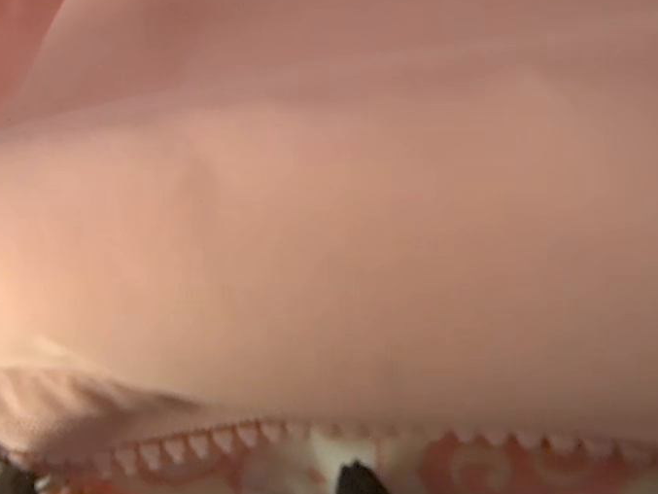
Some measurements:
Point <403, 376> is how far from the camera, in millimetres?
Approximately 92 mm.
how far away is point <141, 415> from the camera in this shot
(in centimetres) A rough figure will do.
10 cm from the camera.
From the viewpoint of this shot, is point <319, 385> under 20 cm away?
yes
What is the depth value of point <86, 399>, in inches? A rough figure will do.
Looks like 4 in.
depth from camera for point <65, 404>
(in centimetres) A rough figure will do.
Point <65, 404> sits about 10 cm away.
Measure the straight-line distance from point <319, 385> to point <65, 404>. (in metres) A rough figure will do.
Somewhere around 0.04 m.
